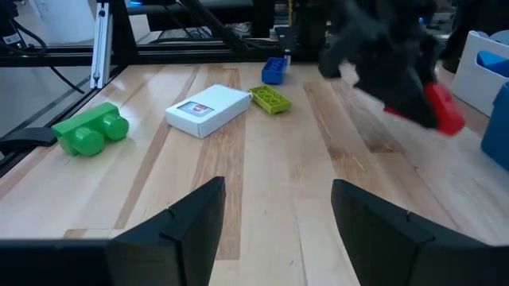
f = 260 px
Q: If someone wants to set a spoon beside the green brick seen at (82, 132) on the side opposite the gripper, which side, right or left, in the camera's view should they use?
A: Left
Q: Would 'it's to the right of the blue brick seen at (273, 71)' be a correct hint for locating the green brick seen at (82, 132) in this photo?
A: No
